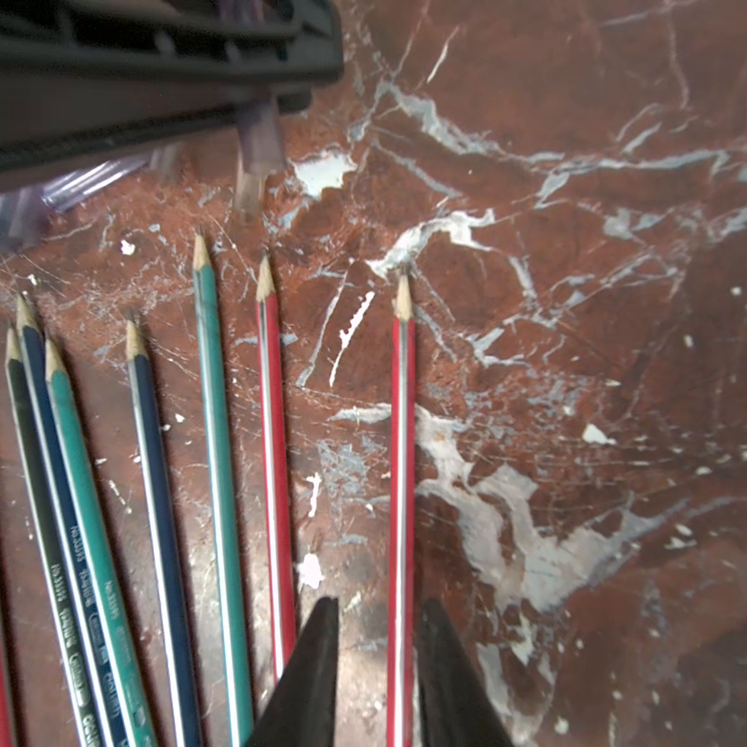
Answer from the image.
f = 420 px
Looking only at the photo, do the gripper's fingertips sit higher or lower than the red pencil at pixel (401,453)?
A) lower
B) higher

A) lower

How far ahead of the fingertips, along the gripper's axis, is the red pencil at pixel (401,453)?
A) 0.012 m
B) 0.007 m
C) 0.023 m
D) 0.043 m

D) 0.043 m

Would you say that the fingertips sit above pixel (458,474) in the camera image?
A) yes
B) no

B) no

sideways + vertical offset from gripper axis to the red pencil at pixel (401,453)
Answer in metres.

Right 0.007 m / up 0.010 m.

